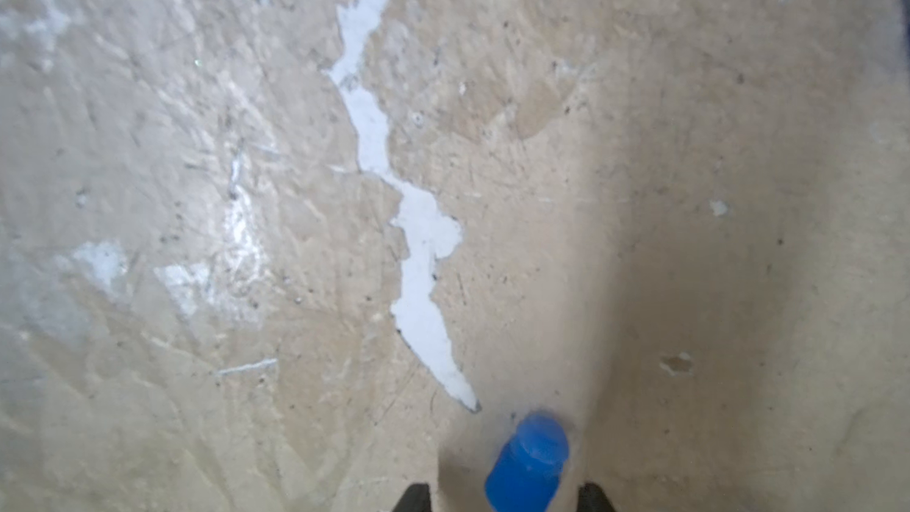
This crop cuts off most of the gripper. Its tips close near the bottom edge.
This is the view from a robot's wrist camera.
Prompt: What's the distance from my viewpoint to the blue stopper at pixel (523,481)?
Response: 96 mm.

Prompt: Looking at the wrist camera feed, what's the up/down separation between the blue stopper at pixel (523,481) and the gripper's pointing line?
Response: Up: 4 mm.

